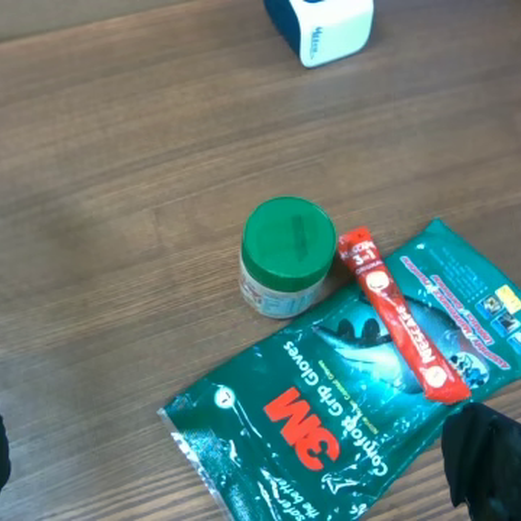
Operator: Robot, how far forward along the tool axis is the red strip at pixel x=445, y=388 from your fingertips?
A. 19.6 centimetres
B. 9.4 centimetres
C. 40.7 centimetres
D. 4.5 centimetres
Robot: A
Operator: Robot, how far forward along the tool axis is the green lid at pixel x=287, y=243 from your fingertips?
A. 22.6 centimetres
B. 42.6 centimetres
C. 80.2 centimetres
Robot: A
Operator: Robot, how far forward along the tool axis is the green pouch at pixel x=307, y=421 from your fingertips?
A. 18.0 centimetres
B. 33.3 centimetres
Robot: A
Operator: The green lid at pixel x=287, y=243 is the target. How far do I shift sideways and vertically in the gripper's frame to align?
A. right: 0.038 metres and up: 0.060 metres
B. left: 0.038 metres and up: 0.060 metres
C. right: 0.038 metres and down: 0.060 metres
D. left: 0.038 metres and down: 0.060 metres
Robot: C
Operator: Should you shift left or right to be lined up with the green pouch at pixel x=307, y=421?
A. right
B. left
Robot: A
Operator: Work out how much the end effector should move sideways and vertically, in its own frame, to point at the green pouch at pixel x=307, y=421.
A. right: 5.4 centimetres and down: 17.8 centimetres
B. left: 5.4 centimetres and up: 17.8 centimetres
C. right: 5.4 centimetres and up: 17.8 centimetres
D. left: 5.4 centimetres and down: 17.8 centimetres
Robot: A
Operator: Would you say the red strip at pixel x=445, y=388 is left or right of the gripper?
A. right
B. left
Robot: A
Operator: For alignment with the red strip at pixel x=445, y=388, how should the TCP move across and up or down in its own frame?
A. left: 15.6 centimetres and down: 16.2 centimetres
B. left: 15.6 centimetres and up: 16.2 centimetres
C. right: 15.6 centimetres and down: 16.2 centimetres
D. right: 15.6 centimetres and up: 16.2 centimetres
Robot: C
